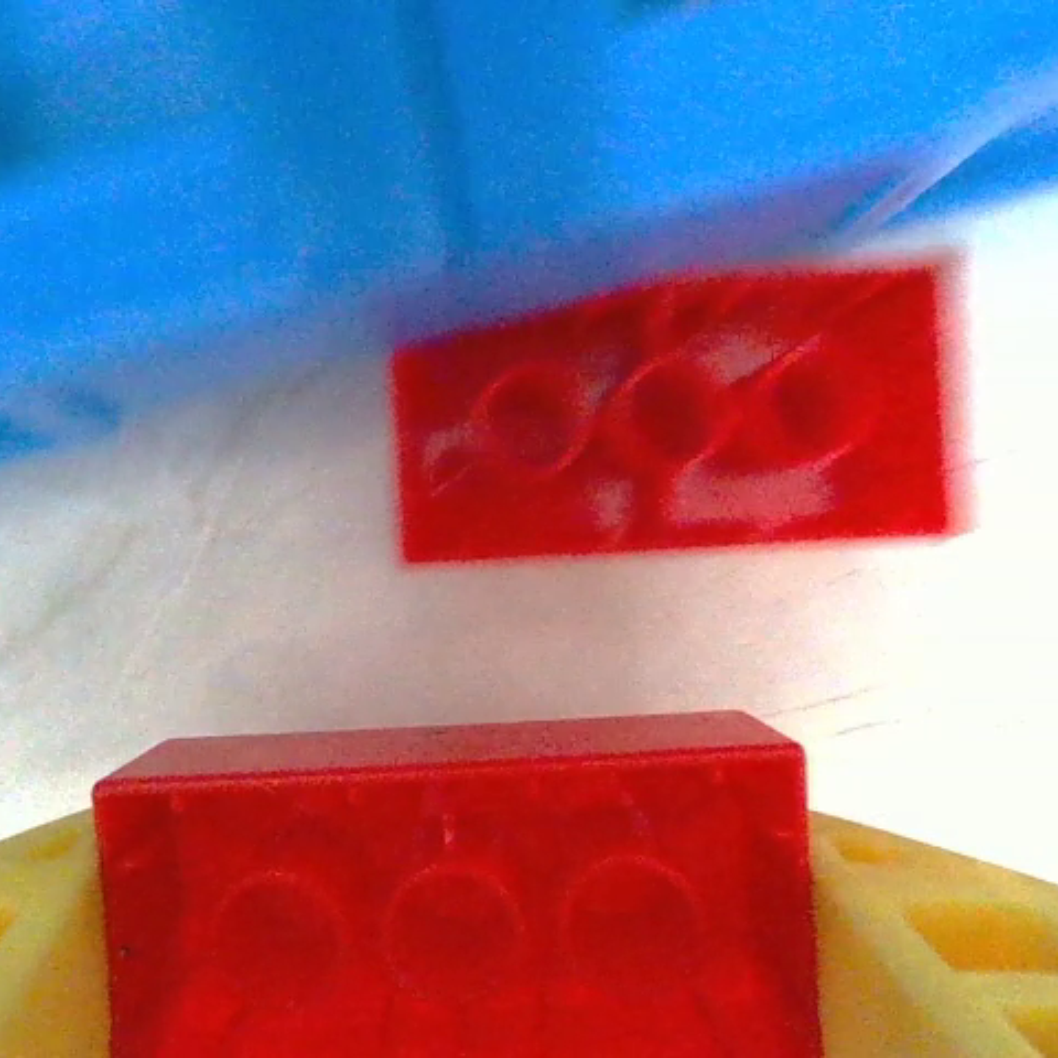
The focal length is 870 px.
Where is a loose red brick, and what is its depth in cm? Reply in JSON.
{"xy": [675, 419], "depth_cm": 9.8}
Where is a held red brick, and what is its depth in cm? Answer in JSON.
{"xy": [455, 860], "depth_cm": 7.6}
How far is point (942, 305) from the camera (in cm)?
9.6
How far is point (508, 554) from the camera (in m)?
0.10
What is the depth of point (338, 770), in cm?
7.8
